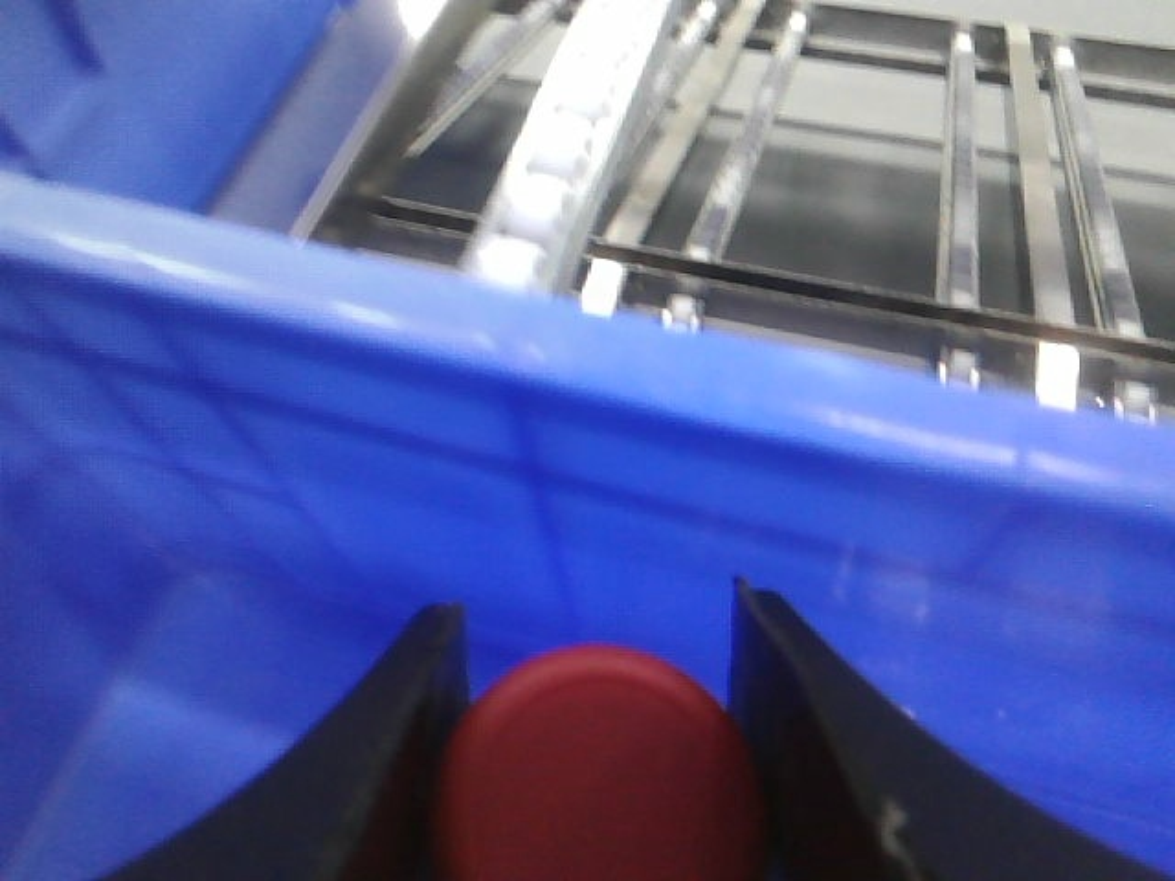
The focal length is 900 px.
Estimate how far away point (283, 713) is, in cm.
25.8
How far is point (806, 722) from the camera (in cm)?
8.5
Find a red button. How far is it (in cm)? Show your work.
Location: (597, 769)
Endpoints: (447, 763), (749, 763)
Span in the image = 749 - 447 = 302 px
Real span ≈ 3.2 cm
Depth = focal length × real span / span in the image = 900 × 3.2 / 302 = 9.5 cm
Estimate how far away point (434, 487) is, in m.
0.172
